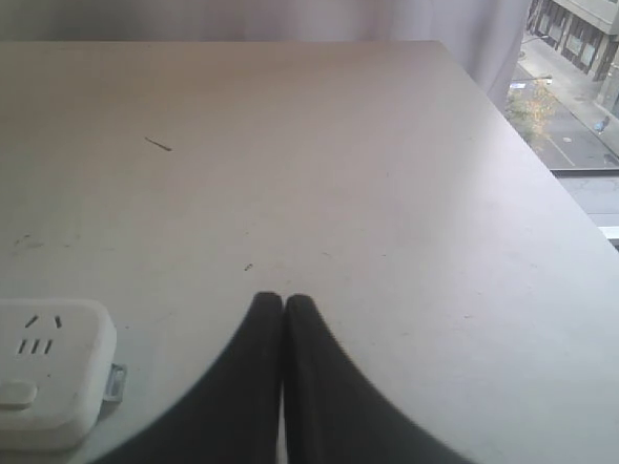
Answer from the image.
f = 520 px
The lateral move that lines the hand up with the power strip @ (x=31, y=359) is 117 millimetres left.
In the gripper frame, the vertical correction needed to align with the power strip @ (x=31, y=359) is 88 millimetres down.
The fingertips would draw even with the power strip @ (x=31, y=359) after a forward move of 102 millimetres.
